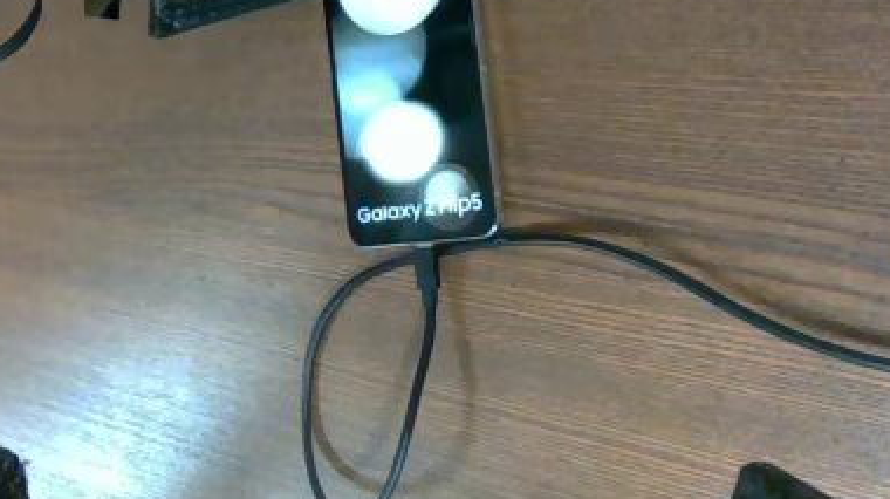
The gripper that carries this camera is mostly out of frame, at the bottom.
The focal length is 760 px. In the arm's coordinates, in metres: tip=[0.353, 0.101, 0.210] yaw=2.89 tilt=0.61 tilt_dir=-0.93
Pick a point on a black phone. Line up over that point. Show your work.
Black phone: at (408, 69)
Going straight down, the gripper lands at: (664, 280)
Gap right in the picture ≈ -0.104 m
Gap up in the picture ≈ 0.083 m
Picture right, in the arm's axes = (cos(yaw), sin(yaw)) = (cos(2.89), sin(2.89)) = (-0.969, 0.249)
Picture up, in the arm's axes = (-sin(yaw), cos(yaw)) = (-0.249, -0.969)
Move = gap right × picture right + gap up × picture up = -0.104 × (-0.969, 0.249) + 0.083 × (-0.249, -0.969) = (0.080, -0.106) m
Goal = tip + move = (0.353, 0.101) + (0.080, -0.106) = (0.433, -0.005) m
Distance to move = √(0.080² + (-0.106)²) = 0.133 m
Lined up before the move (within 0.02 m)? 0.133 ≥ 0.02, so no
